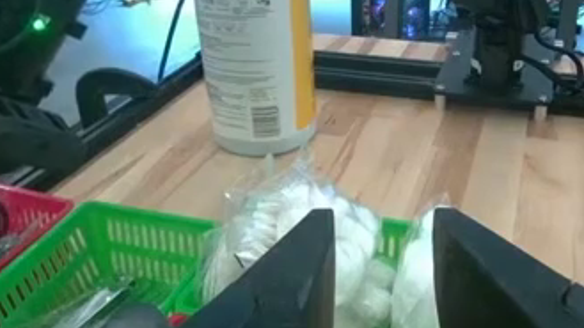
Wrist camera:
Is the camera more than 600 cm away from the point at (414, 32)?
1. No 2. Yes
1. No
how far away is the point at (121, 29) from the camera in this shot
1. 768 cm 2. 375 cm
2. 375 cm
The point at (77, 178) — depth?
1. 56 cm 2. 98 cm
1. 56 cm
Which is further into the scene, the point at (75, 66) or the point at (265, 116)?
1. the point at (265, 116) 2. the point at (75, 66)
2. the point at (75, 66)
If I drew a straight line from the point at (265, 116) to the point at (208, 309), how long would it be?
1. 48 cm 2. 22 cm
1. 48 cm
Say how far the point at (121, 29) is from the point at (414, 32).
1. 318 cm 2. 206 cm
2. 206 cm
